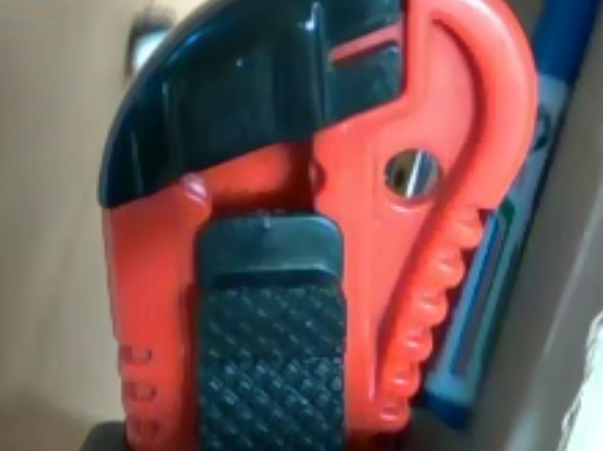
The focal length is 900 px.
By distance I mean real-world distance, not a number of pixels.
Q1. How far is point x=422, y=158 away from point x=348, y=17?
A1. 1.7 centimeters

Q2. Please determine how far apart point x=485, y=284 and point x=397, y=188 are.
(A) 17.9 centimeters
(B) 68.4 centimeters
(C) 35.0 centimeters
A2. (A) 17.9 centimeters

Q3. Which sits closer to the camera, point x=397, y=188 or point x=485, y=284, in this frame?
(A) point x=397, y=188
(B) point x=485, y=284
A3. (A) point x=397, y=188

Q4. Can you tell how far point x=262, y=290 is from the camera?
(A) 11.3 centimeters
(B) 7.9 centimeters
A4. (B) 7.9 centimeters

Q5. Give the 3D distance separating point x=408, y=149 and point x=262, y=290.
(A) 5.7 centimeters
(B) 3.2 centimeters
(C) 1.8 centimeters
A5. (C) 1.8 centimeters

